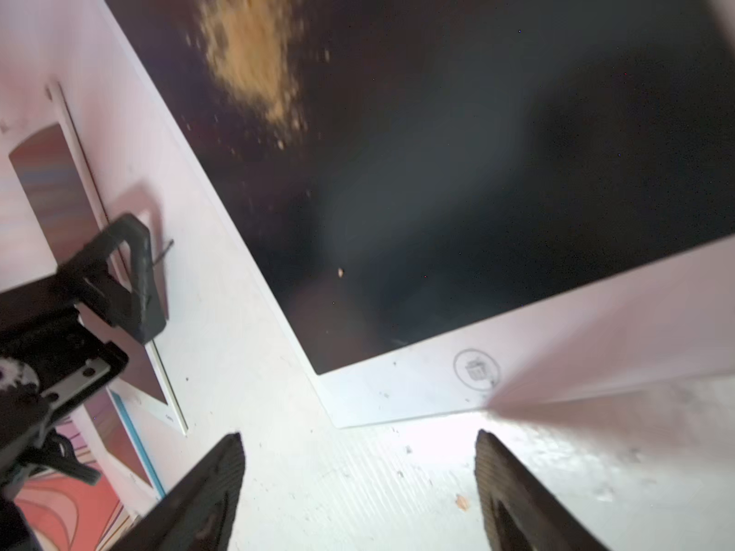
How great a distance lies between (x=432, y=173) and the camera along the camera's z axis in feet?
0.299

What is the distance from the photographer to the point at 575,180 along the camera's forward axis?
74 mm

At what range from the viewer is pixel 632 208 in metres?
0.071

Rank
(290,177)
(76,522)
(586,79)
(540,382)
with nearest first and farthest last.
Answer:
(586,79), (540,382), (290,177), (76,522)

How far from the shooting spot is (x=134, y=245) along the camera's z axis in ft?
0.585

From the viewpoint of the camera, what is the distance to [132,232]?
176mm

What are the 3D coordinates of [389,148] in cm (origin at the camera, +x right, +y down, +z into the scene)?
(0.7, -3.6, 9.6)

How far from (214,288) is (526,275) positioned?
0.527 feet

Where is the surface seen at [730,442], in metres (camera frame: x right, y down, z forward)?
(0.088, 0.038, 0.076)

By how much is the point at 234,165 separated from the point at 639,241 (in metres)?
0.142

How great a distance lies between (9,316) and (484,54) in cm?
25.7

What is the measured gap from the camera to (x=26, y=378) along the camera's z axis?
163 mm

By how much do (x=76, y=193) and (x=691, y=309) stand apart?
352 millimetres

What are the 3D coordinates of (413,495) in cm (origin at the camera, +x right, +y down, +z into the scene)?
(2.1, 9.5, 14.4)

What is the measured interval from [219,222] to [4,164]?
359mm

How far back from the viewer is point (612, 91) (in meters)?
0.067

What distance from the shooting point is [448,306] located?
10.3 centimetres

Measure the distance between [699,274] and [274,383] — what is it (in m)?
0.175

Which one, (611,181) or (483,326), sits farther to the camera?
(483,326)

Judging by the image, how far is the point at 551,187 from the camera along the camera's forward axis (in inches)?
3.04

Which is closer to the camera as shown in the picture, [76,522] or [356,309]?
[356,309]

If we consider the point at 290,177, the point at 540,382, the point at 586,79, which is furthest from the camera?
the point at 290,177

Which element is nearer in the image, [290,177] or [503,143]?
[503,143]
